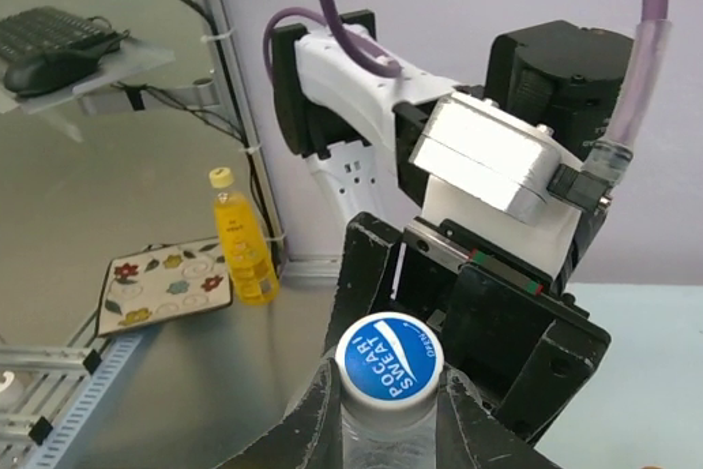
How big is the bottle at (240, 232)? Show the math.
Real span ≈ 21.7 cm
Edge pixels: (220, 168), (262, 302)
Apparent span = sqrt((262 - 220)^2 + (302 - 168)^2) = 140 px
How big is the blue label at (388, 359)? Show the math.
Real span ≈ 2.5 cm
Edge pixels: (345, 359), (436, 359)
Apparent span = 436 - 345 = 91 px
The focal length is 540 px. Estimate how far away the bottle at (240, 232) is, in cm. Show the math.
Distance = focal length * real span / apparent span = 540 * 21.7 / 140 = 83.7 cm
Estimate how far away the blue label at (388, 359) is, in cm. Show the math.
Distance = focal length * real span / apparent span = 540 * 2.5 / 91 = 14.8 cm
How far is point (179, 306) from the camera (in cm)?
85.1
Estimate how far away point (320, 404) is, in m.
0.110
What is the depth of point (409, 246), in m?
0.223
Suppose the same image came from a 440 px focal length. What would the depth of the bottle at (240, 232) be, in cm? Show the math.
Distance = focal length * real span / apparent span = 440 * 21.7 / 140 = 68.2 cm
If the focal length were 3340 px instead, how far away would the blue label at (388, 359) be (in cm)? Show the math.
Distance = focal length * real span / apparent span = 3340 * 2.5 / 91 = 91.8 cm
